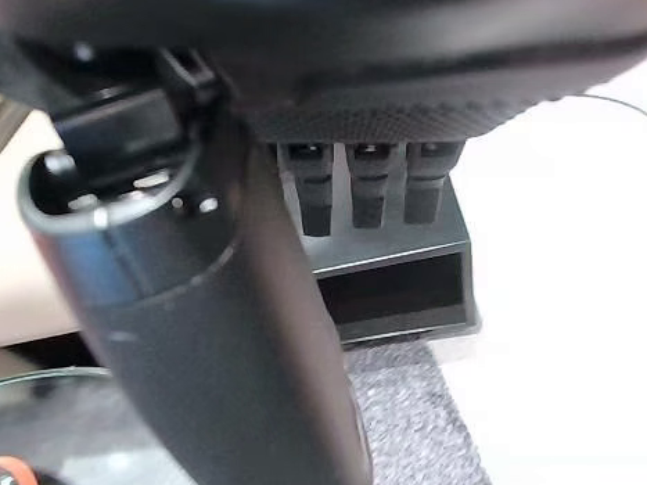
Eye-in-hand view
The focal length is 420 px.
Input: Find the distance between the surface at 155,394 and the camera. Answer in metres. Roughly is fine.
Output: 0.07 metres.
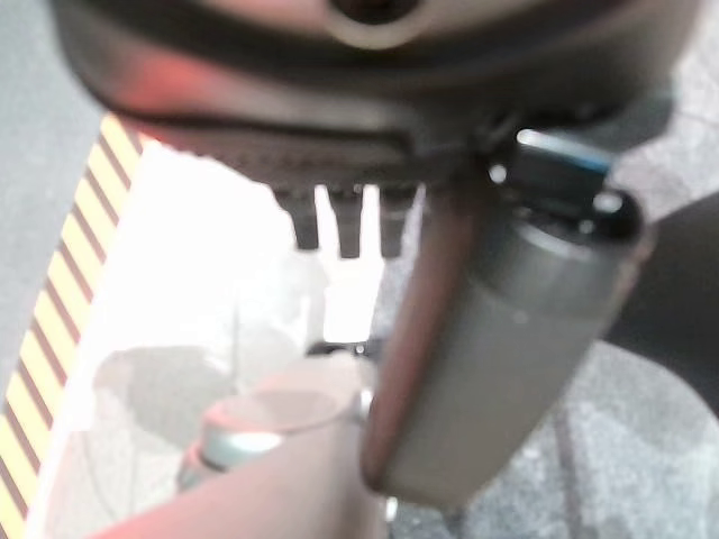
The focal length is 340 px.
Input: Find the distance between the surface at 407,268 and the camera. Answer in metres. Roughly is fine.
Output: 0.53 metres.
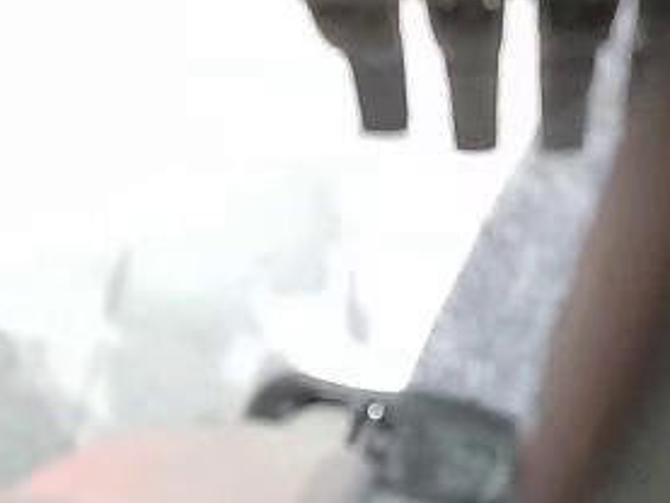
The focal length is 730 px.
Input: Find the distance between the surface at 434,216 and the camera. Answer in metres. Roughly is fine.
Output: 0.52 metres.
